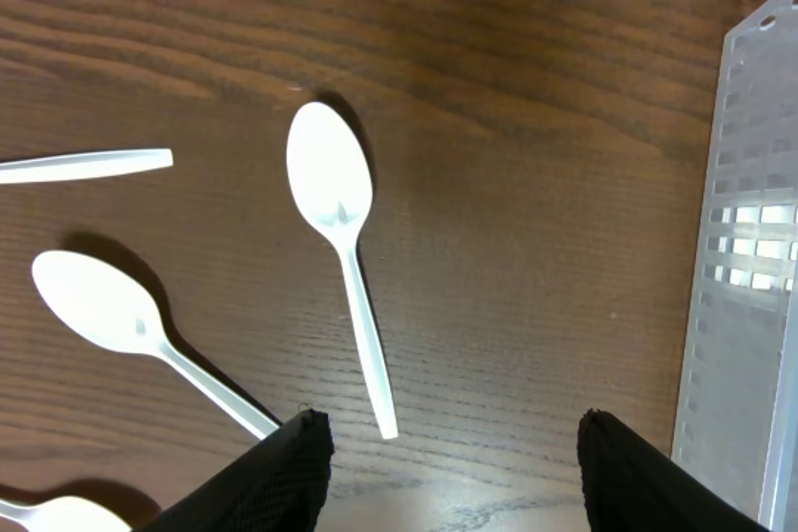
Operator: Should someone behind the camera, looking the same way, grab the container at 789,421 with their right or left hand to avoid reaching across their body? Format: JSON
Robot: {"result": "right"}
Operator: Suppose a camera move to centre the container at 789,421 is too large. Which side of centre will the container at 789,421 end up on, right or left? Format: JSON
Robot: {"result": "left"}
